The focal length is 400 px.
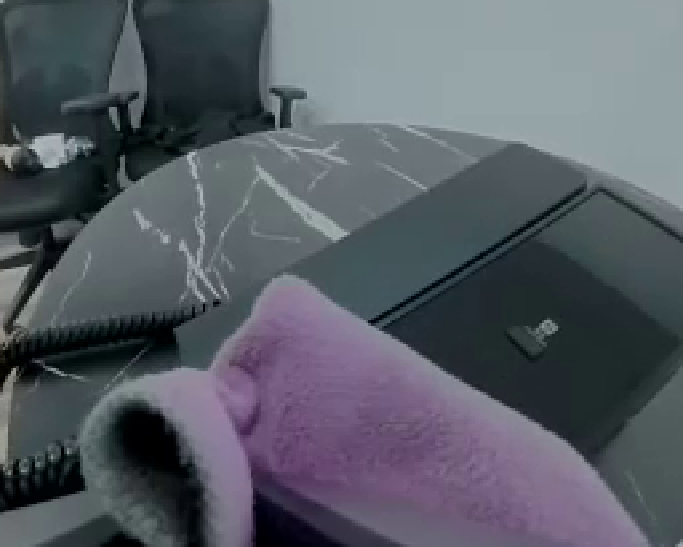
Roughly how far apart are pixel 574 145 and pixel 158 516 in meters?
0.830

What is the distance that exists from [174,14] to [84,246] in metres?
1.422

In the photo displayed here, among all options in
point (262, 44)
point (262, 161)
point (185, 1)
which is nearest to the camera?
point (262, 161)

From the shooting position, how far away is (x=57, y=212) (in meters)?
0.806

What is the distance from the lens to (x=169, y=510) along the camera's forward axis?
0.072 m

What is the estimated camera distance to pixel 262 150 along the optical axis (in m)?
0.449

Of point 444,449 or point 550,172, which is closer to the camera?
point 444,449

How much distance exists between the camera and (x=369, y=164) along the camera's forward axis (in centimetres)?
45.7

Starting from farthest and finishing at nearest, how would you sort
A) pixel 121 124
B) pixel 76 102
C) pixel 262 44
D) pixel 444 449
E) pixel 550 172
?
pixel 262 44, pixel 121 124, pixel 76 102, pixel 550 172, pixel 444 449

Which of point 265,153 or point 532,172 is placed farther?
point 265,153

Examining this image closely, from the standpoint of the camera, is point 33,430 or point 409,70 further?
point 409,70

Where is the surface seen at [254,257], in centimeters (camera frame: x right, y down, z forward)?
(-5.6, -1.1, 26.0)

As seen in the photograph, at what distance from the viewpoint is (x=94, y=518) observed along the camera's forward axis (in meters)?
0.065

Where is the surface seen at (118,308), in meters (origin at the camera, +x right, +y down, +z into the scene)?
(-0.118, 0.019, 0.193)

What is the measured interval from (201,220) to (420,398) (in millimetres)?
233

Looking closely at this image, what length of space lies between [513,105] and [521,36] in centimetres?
13.4

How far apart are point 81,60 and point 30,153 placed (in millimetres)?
356

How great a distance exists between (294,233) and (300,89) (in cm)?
113.7

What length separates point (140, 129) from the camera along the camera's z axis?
1197 millimetres

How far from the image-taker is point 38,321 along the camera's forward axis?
0.171 meters

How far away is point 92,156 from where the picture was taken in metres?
1.044

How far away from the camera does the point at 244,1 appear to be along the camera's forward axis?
1310 millimetres

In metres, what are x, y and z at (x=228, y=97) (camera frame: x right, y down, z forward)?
(-0.397, -0.669, 1.402)
